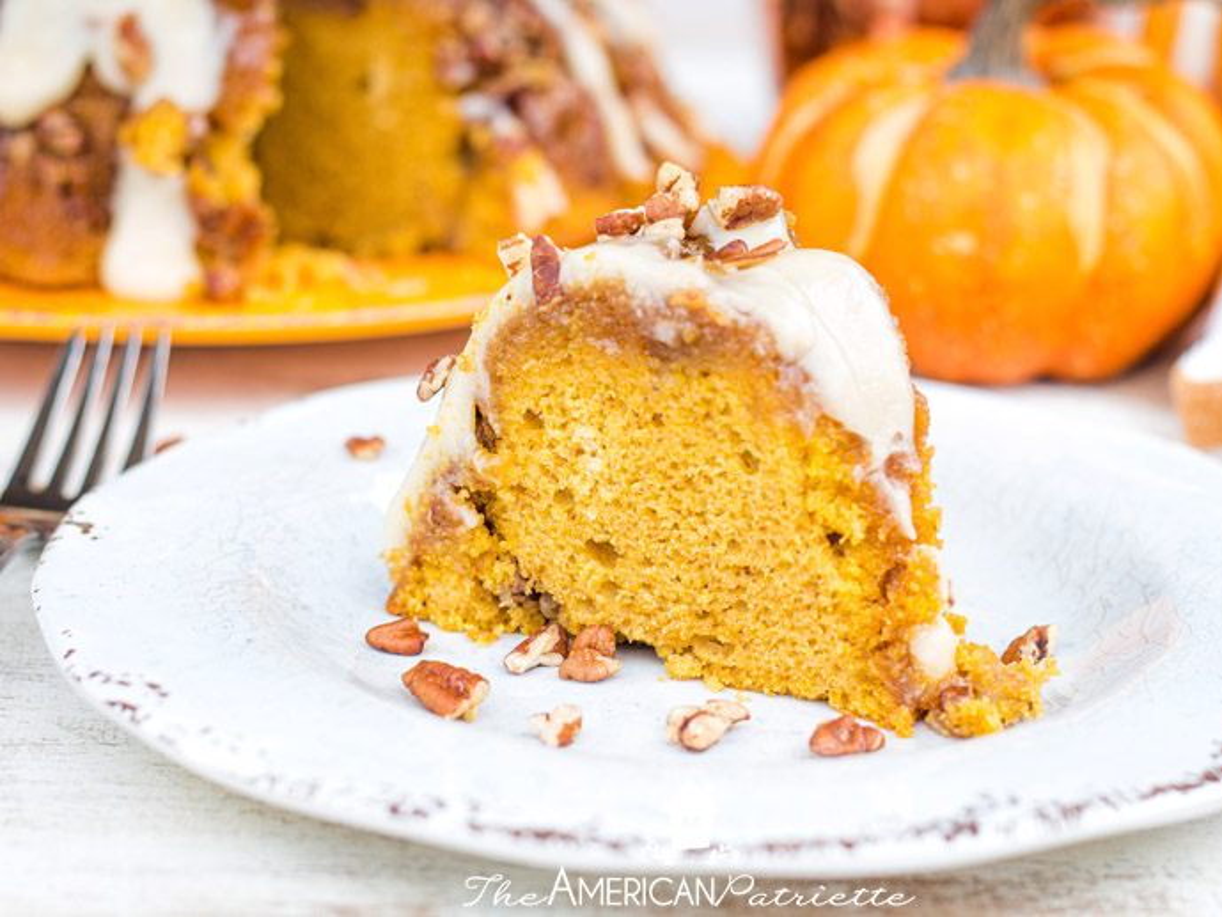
<question>The moist orange cake slice at (699, 469) — real length in centimeters?</question>
<answer>10.9 centimeters</answer>
<question>How much is the width of the chopped pecan piece at (446, 689) in centimeters?</question>
<answer>0.8 centimeters</answer>
<question>Could you tell me how long the chopped pecan piece at (446, 689) is in the real world in centimeters?</question>
<answer>1.3 centimeters</answer>
<question>In this picture, how far from the camera is the chopped pecan piece at (446, 689) in centimeters?</question>
<answer>32.3 centimeters</answer>
<question>The moist orange cake slice at (699, 469) — depth in centimeters?</question>
<answer>34.1 centimeters</answer>
